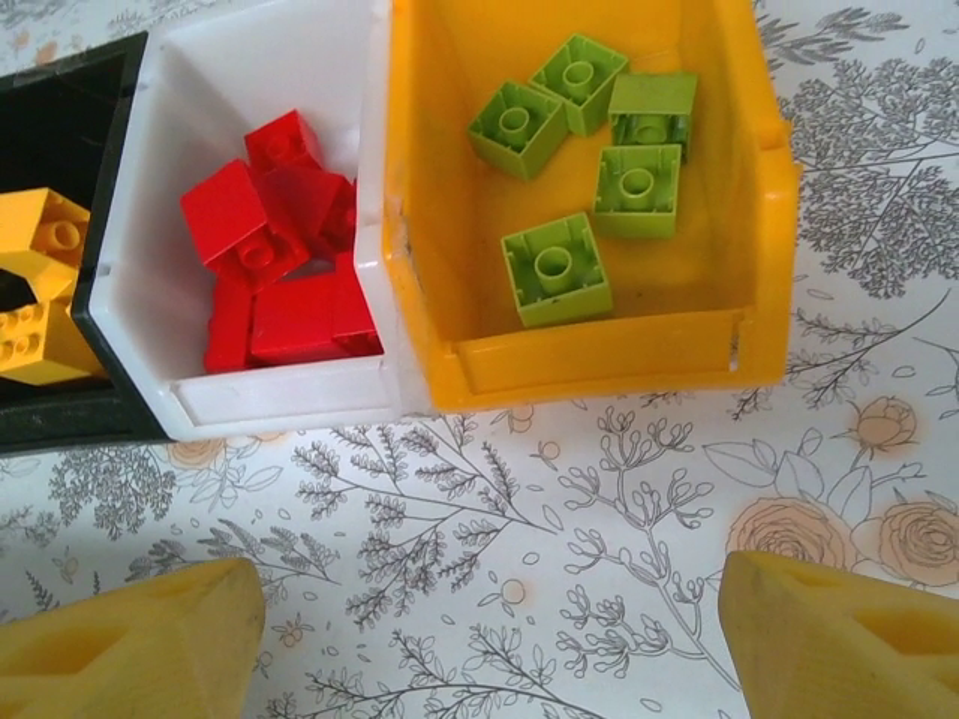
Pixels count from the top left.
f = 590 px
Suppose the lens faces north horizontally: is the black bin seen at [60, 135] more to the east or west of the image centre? west
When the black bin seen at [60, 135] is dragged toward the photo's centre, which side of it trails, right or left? left
